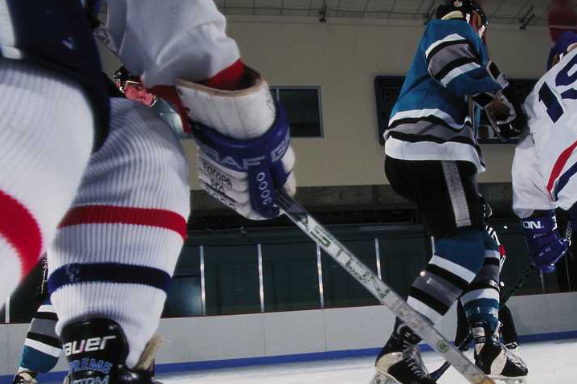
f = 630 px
Question: what depth is the white hockey glove at [240, 146] at
A) 38.6 inches B) 22.8 inches
Answer: A

Question: Depth reading at the stick shaft at [420, 324]?
A) 30.8 inches B) 60.8 inches C) 15.6 inches
Answer: B

Question: is the point at [113, 183] closer than 20 inches to the camera
A) No B) Yes
Answer: A

Question: Now find how far the stick shaft at [420, 324] is from the hockey sock at [124, 230].
A) 21.7 inches B) 33.1 inches
Answer: B

Question: From where the camera stands, is the point at [78, 268] or the point at [565, 86] closer?
A) the point at [78, 268] B) the point at [565, 86]
Answer: A

Question: need distance the point at [113, 183] to the white hockey glove at [240, 146]
A) 12.6 inches B) 7.8 inches
Answer: B

